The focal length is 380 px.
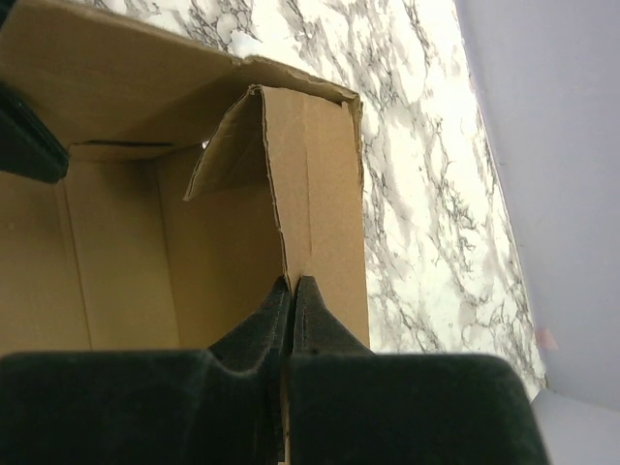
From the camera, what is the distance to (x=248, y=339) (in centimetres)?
8.5

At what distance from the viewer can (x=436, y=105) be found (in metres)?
0.450

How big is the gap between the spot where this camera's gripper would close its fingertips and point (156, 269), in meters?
0.162

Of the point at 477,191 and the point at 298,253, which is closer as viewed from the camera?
the point at 298,253

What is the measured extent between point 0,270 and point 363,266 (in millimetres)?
213

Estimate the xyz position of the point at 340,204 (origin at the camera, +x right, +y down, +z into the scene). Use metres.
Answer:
(0.012, -0.013, 0.160)

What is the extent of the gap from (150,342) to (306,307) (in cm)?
20.8

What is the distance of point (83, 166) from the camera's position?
9.60 inches

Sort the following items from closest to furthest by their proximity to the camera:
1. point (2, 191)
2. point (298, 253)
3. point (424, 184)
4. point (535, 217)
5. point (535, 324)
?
point (298, 253)
point (2, 191)
point (424, 184)
point (535, 217)
point (535, 324)

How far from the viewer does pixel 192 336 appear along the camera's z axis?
0.270 m

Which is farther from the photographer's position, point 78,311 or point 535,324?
point 535,324

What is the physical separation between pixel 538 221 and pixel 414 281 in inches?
8.82

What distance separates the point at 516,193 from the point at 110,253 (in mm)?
504

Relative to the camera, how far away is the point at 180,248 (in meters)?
0.261

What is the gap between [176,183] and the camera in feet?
0.822

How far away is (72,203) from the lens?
0.242 m

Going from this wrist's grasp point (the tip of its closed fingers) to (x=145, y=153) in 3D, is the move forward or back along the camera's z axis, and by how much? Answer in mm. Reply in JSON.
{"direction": "forward", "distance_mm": 94}

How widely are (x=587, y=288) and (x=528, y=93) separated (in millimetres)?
273

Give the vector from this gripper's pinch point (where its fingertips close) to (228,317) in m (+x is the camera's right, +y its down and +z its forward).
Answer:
(-0.047, 0.031, 0.087)

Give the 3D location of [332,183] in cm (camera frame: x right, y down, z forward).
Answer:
(0.8, -2.1, 15.6)

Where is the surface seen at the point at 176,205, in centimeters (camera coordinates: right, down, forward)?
(-9.2, -2.0, 25.5)

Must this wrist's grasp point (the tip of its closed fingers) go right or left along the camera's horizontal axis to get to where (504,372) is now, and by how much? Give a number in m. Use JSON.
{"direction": "right", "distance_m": 0.022}

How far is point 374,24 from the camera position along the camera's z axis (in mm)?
394

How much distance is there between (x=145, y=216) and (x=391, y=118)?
274mm

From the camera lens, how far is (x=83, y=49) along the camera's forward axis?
0.371 ft

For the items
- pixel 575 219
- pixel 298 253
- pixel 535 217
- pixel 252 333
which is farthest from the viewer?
pixel 535 217
